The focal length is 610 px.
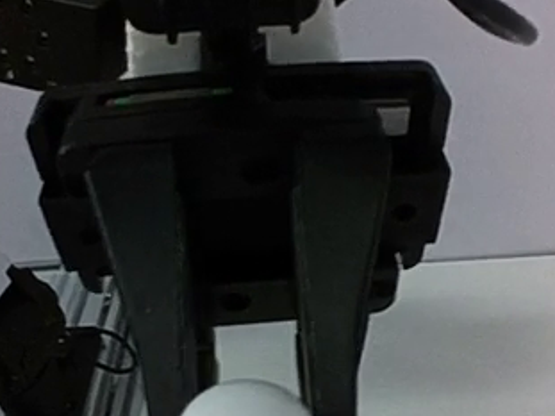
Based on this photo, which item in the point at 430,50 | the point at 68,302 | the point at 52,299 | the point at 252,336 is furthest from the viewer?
the point at 68,302

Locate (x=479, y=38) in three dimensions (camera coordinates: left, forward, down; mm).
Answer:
(-168, 488, -146)

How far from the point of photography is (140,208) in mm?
121

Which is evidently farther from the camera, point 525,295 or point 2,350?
point 525,295

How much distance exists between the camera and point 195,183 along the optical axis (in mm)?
138

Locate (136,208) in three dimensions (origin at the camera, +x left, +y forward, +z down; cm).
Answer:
(2.8, 12.1, 0.0)

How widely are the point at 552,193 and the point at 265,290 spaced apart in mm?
498

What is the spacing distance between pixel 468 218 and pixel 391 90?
0.478m

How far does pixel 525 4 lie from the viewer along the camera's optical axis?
466mm

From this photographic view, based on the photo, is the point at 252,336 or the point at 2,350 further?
the point at 252,336

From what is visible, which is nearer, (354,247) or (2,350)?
(354,247)

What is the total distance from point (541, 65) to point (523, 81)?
0.022 meters

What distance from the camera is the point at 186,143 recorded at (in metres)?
0.131

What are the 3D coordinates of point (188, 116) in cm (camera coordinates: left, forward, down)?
(2.0, 13.5, -2.0)

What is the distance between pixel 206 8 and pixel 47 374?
42.2 cm

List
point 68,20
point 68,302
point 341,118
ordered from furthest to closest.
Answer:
point 68,302
point 68,20
point 341,118

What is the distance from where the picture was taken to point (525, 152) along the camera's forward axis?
54.9cm

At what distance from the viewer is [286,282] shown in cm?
16.0

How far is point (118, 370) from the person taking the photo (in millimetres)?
537

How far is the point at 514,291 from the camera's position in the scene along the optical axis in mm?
579

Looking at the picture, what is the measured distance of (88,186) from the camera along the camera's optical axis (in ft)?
0.413

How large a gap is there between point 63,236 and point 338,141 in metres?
0.074

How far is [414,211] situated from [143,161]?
7.4cm
